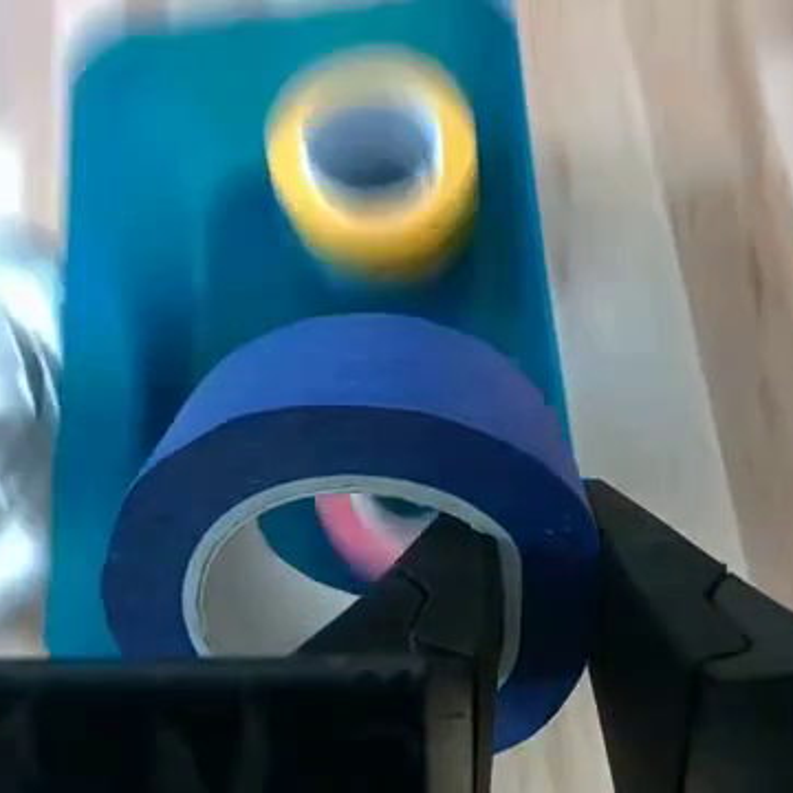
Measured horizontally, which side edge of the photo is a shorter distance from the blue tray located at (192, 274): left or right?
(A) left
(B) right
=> (A) left
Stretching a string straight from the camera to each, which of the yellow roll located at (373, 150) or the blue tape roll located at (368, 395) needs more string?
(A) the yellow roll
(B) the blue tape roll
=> (A) the yellow roll
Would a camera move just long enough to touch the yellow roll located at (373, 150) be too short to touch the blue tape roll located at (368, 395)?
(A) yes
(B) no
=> (B) no
